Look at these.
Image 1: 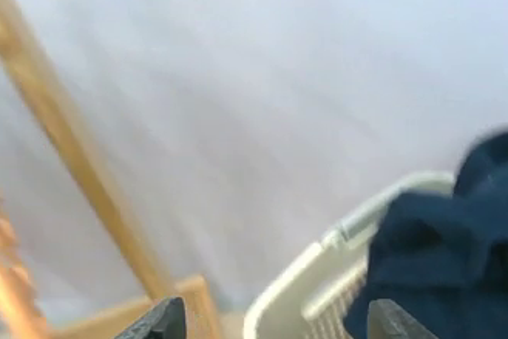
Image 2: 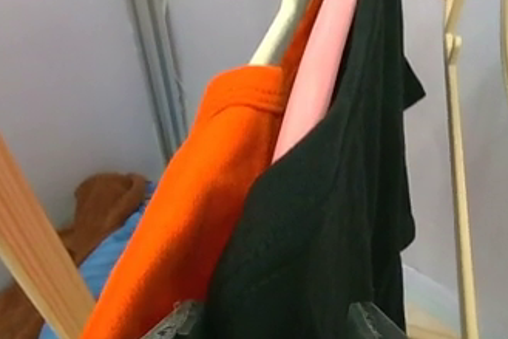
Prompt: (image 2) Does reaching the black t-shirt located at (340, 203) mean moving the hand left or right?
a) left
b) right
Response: b) right

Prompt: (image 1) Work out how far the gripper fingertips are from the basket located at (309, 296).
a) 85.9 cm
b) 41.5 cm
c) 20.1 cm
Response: b) 41.5 cm

